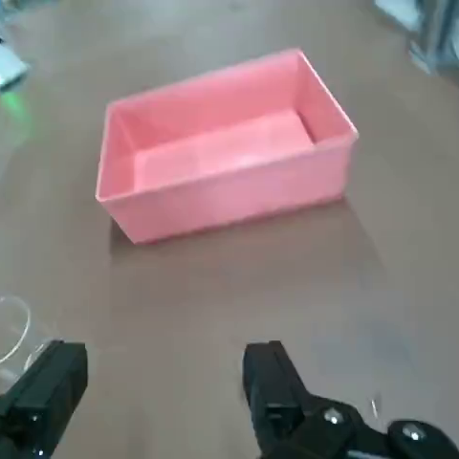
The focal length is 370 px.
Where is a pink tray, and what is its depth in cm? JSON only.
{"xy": [247, 141], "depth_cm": 62.4}
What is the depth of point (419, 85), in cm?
60.9
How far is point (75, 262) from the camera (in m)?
0.54
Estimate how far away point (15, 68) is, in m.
1.07
